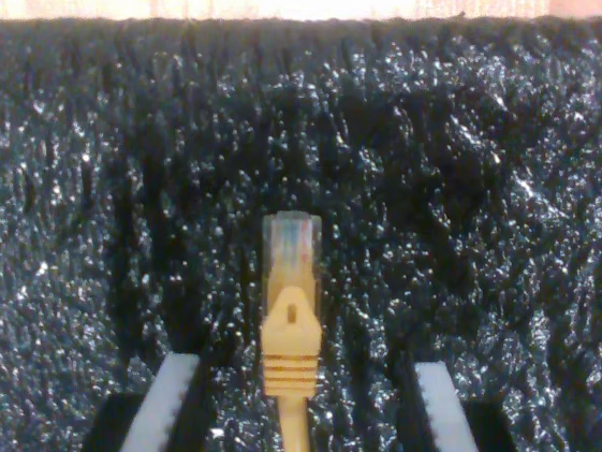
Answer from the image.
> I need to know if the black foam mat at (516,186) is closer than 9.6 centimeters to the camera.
no
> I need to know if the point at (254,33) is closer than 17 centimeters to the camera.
yes
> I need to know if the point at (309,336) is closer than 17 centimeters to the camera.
yes
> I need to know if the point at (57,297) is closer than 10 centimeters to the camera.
no
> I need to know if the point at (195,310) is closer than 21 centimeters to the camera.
yes
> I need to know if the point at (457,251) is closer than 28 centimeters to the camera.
yes
